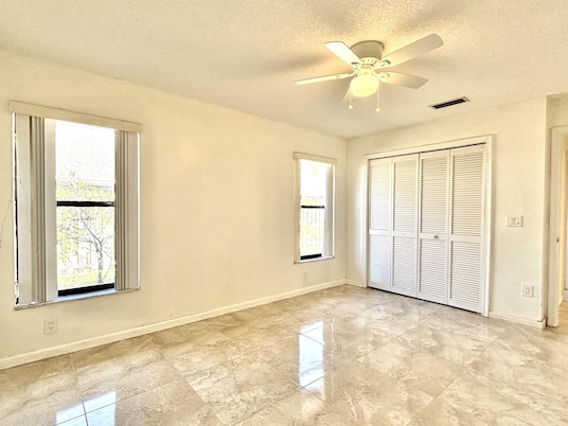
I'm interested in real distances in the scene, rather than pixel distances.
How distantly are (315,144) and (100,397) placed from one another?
149 inches

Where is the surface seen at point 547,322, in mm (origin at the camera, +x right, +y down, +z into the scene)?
(2779, 1165, 3313)

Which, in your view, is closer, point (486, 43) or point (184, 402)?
point (184, 402)

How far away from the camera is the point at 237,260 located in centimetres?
352

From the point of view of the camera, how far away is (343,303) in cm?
392

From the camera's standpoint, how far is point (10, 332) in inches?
81.6

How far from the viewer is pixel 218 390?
194 cm

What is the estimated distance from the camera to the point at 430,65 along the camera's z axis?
2439 mm

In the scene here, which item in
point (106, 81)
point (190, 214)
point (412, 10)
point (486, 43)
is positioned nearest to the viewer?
point (412, 10)

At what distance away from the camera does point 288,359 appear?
7.86 feet

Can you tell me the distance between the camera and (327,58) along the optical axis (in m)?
2.30

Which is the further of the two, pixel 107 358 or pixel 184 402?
pixel 107 358

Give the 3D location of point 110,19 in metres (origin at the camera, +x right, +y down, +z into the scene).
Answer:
(-1.09, -1.21, 1.77)

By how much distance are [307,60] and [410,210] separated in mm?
2732

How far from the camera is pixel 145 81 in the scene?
263 centimetres

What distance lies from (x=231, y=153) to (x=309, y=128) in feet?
4.59

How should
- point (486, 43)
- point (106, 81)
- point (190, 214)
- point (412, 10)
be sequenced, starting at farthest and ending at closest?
point (190, 214) → point (106, 81) → point (486, 43) → point (412, 10)

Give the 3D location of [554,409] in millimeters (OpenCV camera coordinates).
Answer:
(1628, 1190, 1889)

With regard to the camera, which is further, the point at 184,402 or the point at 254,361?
the point at 254,361

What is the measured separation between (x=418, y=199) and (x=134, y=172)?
11.6 feet

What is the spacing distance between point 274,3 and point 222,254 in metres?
2.47

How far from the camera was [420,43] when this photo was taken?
175 centimetres

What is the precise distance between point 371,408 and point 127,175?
103 inches
